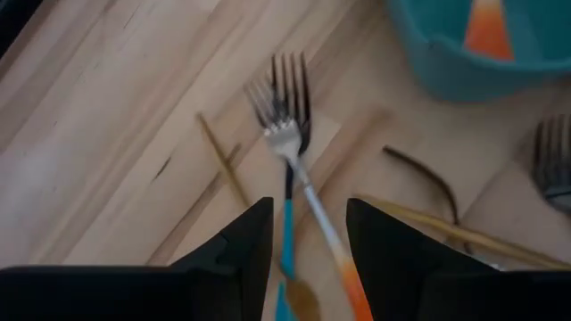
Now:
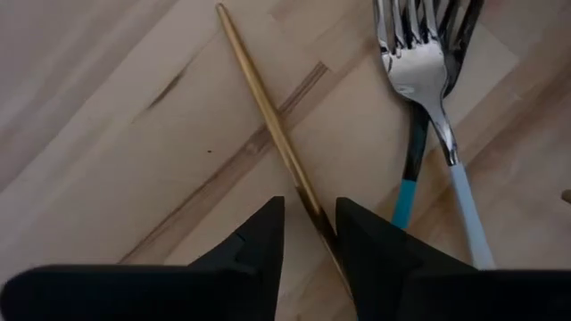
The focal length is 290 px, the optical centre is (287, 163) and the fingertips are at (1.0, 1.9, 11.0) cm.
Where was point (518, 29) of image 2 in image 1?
[338, 109]
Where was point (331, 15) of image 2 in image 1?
[241, 116]
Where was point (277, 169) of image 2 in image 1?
[227, 198]
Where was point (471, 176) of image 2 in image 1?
[322, 197]
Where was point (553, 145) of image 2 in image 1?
[363, 176]
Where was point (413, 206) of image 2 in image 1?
[292, 216]
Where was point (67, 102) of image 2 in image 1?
[116, 177]
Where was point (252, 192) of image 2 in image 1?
[212, 215]
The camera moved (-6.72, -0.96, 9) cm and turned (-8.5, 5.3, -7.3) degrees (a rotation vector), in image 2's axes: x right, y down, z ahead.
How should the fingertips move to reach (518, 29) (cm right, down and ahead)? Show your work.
Match in image 1: (338, 109)
Lens distortion: small
With the camera's turn undone = (338, 109) rotated by (8.5, -5.3, 7.3) degrees = (321, 70)
Parallax in x = 321 - 518 = -197 px
Pixels from centre = 321 - 287 = 34 px
Depth = (focal length · move right - pixels from centre · move ahead) / parallax = (290 · (-6.72) - 34 · 9) / (-197) = (-1948.8 - 306) / (-197) = -2254.8 / (-197) = 11.4 cm
Right of the camera ≈ 9.2 cm
Down from the camera ≈ -5.4 cm
Offset = (right, down, depth) - fingertips = (9.2, -5.4, 11.4) - (1.0, 1.9, 11.0) = (8.2, -7.3, 0.4) cm
Would the fingertips close on that exact spot? no
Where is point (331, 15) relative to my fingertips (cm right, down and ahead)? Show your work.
Match in image 1: (241, 116)
Lens distortion: small
With the camera's turn undone = (241, 116) rotated by (8.5, -5.3, 7.3) degrees = (220, 62)
Parallax in x = 220 - 331 = -111 px
Pixels from centre = 220 - 287 = -67 px
Depth = (focal length · move right - pixels from centre · move ahead) / parallax = (290 · (-6.72) - (-67) · 9) / (-111) = (-1948.8 - (-603)) / (-111) = -1345.8 / (-111) = 12.1 cm
Right of the camera = (x - centre x) · depth / focal length = (331 - 287) · 12.1 / 290 = 1.8 cm
Down from the camera = (y - centre y) · depth / focal length = (15 - 163) · 12.1 / 290 = -6.2 cm
Offset = (right, down, depth) - fingertips = (1.8, -6.2, 12.1) - (1.0, 1.9, 11.0) = (0.8, -8.1, 1.1) cm
Would the fingertips close on that exact spot? no
